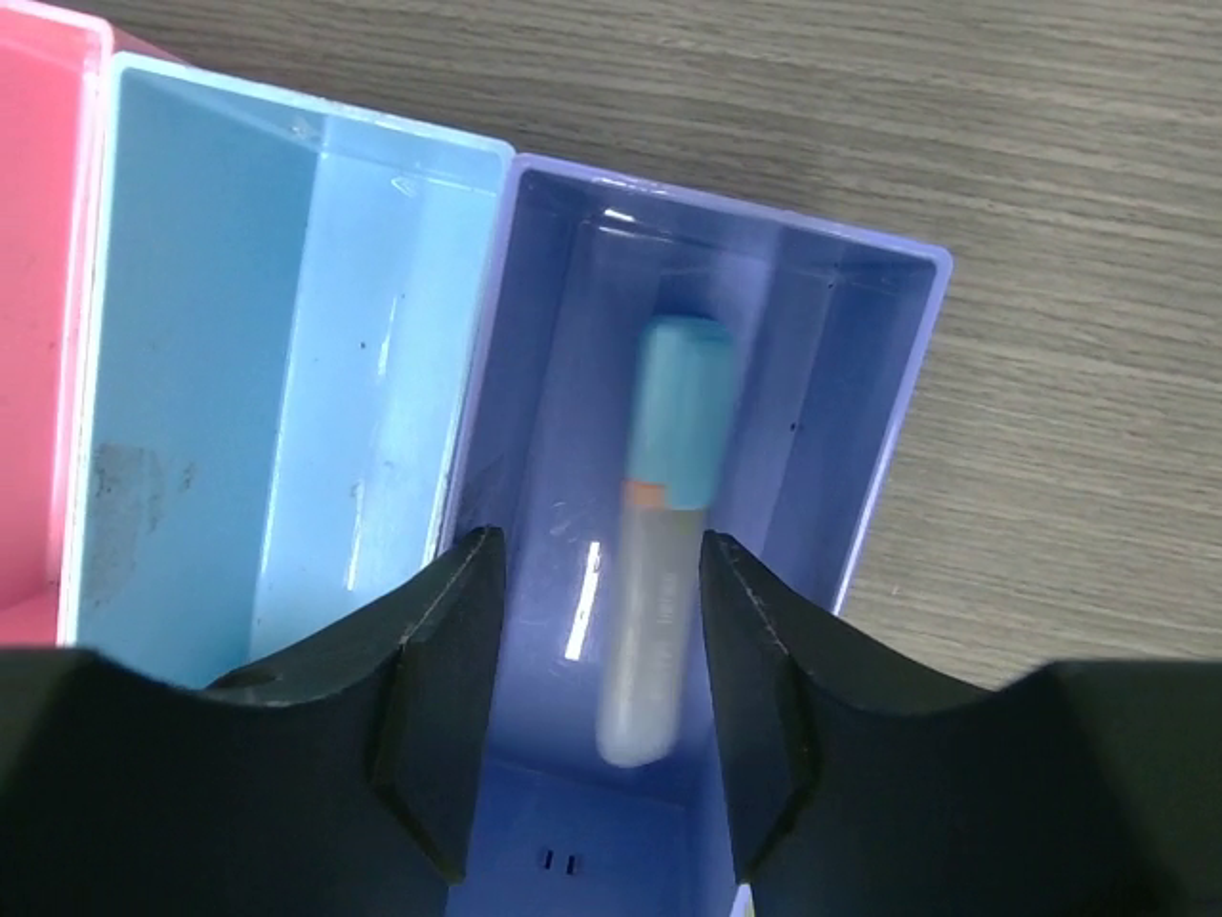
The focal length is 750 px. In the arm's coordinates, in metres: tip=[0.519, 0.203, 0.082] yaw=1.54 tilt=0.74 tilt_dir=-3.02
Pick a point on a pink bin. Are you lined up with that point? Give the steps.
Pink bin: at (58, 52)
Spot straight below the gripper: (619, 516)
Gap right in the picture ≈ -0.149 m
Gap up in the picture ≈ 0.113 m
Picture right, in the arm's axes = (cos(yaw), sin(yaw)) = (cos(1.54), sin(1.54)) = (0.031, 1.000)
Picture up, in the arm's axes = (-sin(yaw), cos(yaw)) = (-1.000, 0.031)
Move = gap right * picture right + gap up * picture up = -0.149 * (0.031, 1.000) + 0.113 * (-1.000, 0.031) = (-0.118, -0.145) m
Goal = tip + move = (0.519, 0.203) + (-0.118, -0.145) = (0.401, 0.058) m
Distance to move = sqrt((-0.118)^2 + (-0.145)^2) = 0.187 m
Lined up (within 0.02 m)? 0.187 >= 0.02, so no
